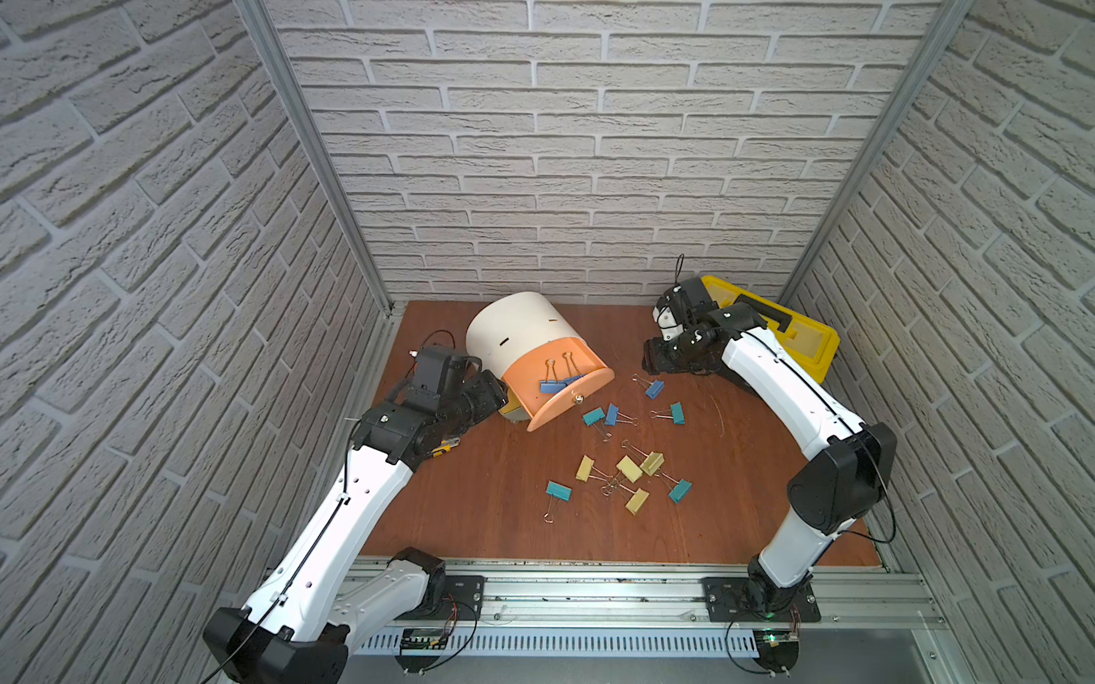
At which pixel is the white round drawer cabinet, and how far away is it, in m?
(512, 324), 0.903 m
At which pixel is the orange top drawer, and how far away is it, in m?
(524, 380), 0.843 m
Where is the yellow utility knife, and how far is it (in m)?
(446, 445), 0.935 m
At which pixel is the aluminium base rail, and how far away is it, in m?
(591, 595), 0.773 m
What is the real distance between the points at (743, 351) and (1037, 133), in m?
0.525
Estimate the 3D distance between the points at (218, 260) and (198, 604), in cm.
53.0
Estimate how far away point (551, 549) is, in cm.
81.5
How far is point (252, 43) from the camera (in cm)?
72.9
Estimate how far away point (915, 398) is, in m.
0.789
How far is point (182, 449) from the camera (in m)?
0.595
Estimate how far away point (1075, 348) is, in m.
0.539
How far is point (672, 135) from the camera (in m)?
0.887
